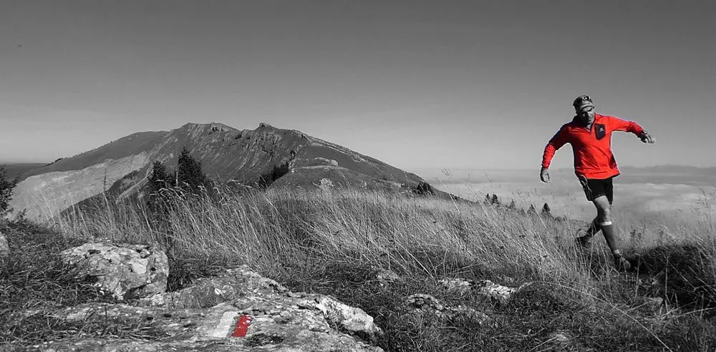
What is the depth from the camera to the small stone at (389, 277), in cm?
351.8
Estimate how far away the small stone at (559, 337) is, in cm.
242.8
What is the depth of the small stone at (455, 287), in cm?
336.3
